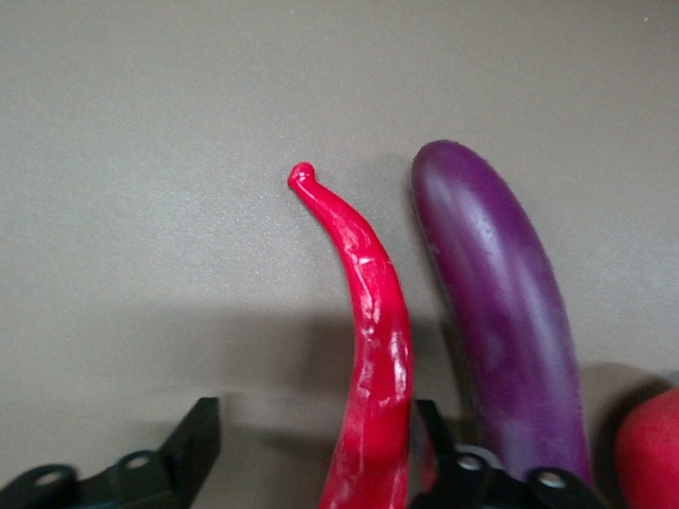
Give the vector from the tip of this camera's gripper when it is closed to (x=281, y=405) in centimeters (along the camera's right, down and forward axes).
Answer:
(-1.5, -0.2, 0.5)

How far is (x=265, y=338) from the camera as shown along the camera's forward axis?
17.0 cm

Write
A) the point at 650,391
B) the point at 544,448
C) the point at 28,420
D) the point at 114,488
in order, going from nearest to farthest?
the point at 114,488, the point at 544,448, the point at 28,420, the point at 650,391

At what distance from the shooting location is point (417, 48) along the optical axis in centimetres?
18.3

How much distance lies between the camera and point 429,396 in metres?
0.18

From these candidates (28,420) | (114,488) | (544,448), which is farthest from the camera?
(28,420)

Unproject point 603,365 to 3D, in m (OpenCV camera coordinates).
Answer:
(0.117, 0.048, 0.183)

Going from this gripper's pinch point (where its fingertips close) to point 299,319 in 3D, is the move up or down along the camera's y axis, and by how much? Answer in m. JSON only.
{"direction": "up", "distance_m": 0.037}

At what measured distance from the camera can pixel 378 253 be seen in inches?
6.49

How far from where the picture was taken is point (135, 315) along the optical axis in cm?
16.6

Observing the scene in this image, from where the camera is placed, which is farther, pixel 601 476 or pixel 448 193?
pixel 601 476

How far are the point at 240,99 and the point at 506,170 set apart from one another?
0.12 metres

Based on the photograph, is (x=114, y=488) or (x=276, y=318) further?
(x=276, y=318)

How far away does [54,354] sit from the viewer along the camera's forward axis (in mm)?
162

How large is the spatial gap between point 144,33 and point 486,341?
0.19 metres

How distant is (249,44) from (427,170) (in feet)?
0.32

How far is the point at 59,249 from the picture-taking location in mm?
165

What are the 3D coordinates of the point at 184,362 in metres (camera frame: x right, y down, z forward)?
(-0.065, 0.042, 0.167)

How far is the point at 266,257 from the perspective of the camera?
0.17 metres

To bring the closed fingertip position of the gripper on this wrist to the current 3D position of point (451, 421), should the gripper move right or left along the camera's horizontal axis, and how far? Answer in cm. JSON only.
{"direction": "right", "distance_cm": 5.7}

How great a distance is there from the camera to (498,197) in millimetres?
146

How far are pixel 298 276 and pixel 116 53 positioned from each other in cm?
12.1

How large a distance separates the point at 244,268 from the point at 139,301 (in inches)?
1.74

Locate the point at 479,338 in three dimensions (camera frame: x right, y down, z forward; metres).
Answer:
(0.050, 0.029, 0.150)

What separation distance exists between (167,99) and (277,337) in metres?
0.11

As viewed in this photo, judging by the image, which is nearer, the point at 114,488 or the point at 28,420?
the point at 114,488

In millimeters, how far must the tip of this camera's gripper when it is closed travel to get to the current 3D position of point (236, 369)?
38
